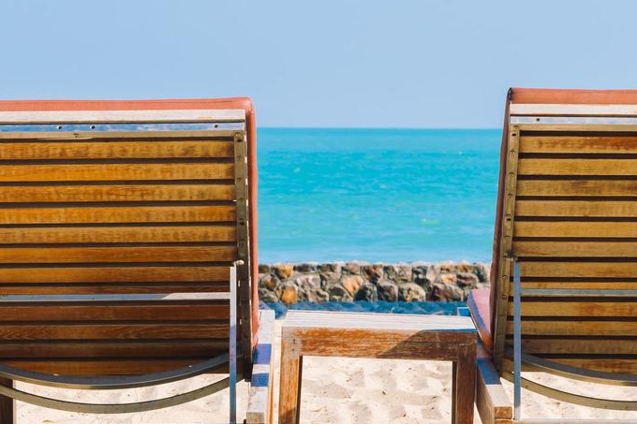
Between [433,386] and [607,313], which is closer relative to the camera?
[607,313]

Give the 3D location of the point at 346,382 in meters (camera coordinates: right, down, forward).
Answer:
(0.16, 1.00, 6.30)

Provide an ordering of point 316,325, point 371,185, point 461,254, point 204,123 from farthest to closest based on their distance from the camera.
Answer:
point 371,185, point 461,254, point 316,325, point 204,123

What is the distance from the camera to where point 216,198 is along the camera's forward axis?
3618 mm

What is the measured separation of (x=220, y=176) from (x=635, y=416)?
12.8 ft

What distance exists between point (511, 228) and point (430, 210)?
2959 centimetres

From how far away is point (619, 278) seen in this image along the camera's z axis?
3730 millimetres

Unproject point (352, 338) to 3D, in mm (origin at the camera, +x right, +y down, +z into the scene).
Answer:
(135, 494, 4181)

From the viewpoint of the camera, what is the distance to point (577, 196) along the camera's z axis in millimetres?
3553

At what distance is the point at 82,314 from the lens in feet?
12.9

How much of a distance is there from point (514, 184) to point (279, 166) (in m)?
52.3

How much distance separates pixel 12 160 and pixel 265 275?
7544 millimetres

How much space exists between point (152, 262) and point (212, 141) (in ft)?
1.82

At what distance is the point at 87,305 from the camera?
3.90m

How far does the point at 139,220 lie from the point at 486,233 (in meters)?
24.2

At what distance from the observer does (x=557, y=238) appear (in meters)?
3.65

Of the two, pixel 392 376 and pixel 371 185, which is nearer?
pixel 392 376

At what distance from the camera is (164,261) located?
3.77 metres

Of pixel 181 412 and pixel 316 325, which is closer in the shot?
pixel 316 325

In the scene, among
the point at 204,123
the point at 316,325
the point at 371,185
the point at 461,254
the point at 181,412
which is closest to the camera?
the point at 204,123

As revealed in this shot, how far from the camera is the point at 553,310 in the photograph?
3819mm

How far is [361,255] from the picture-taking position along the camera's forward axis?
2290 cm

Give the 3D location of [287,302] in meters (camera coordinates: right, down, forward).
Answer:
(-0.32, 0.94, 11.06)
